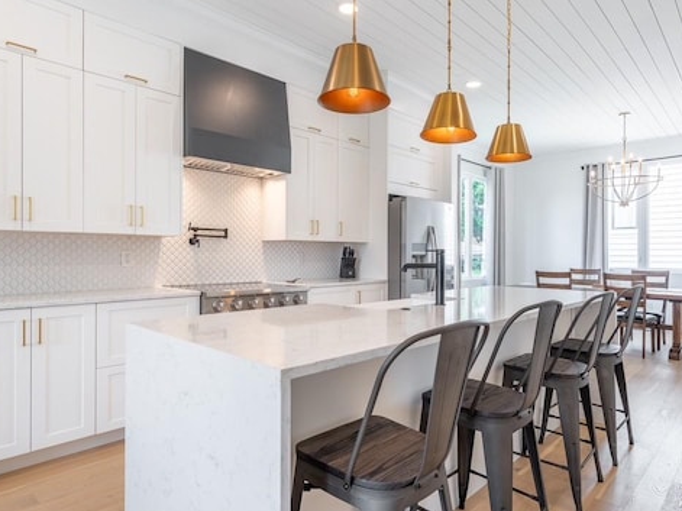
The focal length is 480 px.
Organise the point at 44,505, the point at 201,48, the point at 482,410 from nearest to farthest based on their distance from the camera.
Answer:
the point at 482,410
the point at 44,505
the point at 201,48

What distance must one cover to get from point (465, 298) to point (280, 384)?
73.4 inches

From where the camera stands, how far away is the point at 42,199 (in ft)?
8.74

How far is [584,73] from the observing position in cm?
448

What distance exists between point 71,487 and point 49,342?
0.74 m

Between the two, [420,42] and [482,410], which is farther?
[420,42]

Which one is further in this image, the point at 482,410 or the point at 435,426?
the point at 482,410

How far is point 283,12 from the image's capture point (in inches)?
133

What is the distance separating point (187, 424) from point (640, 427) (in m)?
3.18

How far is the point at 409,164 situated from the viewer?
16.4 ft

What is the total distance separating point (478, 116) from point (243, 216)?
343 cm

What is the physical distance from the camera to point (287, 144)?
12.6ft

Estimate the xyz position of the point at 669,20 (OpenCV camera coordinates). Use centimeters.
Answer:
(233, -167, 346)

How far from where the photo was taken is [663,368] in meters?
4.87

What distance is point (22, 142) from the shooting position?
101 inches

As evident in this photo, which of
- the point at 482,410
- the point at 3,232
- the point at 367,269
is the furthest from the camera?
the point at 367,269

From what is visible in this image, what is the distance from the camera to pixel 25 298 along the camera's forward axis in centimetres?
261

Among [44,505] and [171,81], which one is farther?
[171,81]

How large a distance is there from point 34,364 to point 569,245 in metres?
7.61

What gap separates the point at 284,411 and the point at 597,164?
25.7 feet

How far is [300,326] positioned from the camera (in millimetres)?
1703

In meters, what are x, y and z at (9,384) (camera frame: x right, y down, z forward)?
(-1.70, 0.66, 2.41)

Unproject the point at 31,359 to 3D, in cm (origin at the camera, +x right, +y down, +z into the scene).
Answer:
(-163, 55, 247)
